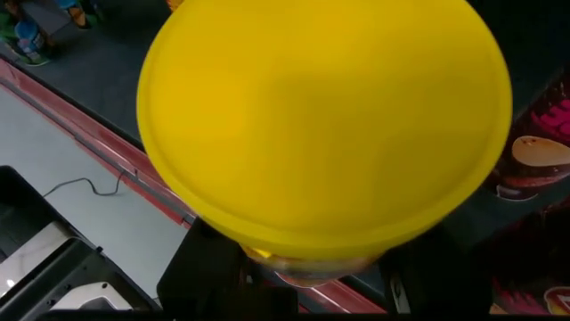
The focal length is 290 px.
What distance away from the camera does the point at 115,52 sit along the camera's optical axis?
53.6 centimetres

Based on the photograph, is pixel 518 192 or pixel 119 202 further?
pixel 119 202

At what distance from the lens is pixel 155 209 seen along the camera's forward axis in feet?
4.374

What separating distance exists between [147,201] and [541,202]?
1.388 m

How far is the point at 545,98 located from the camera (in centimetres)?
21.7

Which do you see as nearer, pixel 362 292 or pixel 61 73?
pixel 362 292

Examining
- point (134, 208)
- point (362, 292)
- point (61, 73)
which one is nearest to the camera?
point (362, 292)

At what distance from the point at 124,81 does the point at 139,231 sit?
1000 millimetres

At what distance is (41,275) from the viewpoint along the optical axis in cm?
43.7

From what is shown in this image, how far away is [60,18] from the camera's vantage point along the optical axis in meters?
0.598

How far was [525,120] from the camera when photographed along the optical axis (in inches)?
9.36

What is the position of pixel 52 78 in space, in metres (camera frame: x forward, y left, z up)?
(0.523, 0.412, 0.149)

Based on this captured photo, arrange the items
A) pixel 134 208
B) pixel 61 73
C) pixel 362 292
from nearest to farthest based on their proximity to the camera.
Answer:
pixel 362 292 → pixel 61 73 → pixel 134 208

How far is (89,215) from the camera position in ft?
4.503

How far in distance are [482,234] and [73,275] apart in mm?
556

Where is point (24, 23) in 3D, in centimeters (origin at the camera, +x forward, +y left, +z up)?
(49.6, 43.7, 23.3)

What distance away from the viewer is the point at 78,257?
46.2 centimetres

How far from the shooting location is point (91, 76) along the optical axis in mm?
512

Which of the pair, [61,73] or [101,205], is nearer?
[61,73]

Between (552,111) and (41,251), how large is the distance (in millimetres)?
635

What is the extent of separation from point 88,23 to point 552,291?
2.427 ft

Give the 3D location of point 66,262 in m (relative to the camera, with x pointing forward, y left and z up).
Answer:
(0.453, 0.335, -0.156)

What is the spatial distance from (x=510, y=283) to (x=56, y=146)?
6.389 ft
